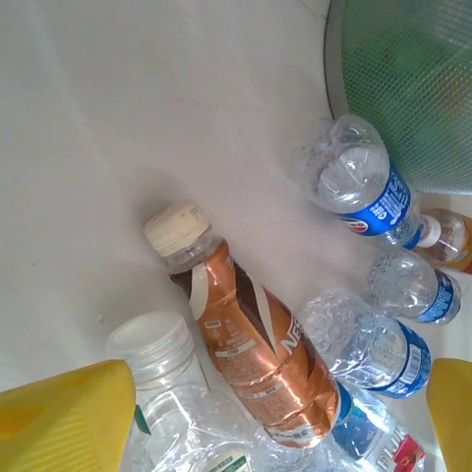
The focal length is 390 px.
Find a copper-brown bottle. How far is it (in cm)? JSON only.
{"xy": [259, 344], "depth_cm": 21.0}
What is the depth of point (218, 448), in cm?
19.7
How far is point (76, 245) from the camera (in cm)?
19.2
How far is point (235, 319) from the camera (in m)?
0.208
